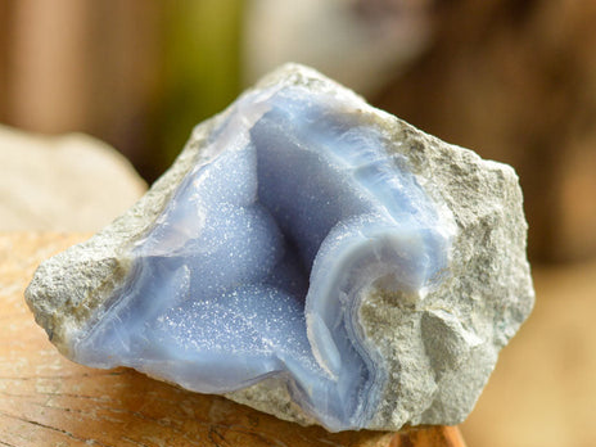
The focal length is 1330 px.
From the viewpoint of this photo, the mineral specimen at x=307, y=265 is 27.9 cm away.
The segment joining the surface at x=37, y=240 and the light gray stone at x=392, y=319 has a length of 10.7 cm.
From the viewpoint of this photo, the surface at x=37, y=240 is 32.9 cm away.
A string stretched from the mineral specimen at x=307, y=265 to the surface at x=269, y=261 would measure 0.8 cm.
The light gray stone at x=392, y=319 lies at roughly 26.6 cm from the camera.
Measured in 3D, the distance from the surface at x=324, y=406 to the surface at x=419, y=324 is 2.6 cm.
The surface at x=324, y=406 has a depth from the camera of 26.4 cm.
